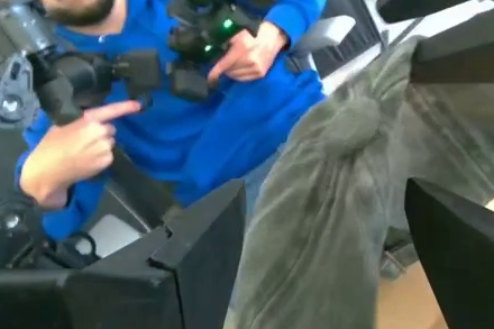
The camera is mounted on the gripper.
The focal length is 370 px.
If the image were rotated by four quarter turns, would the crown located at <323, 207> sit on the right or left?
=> right
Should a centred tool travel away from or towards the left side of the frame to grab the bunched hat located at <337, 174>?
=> away from
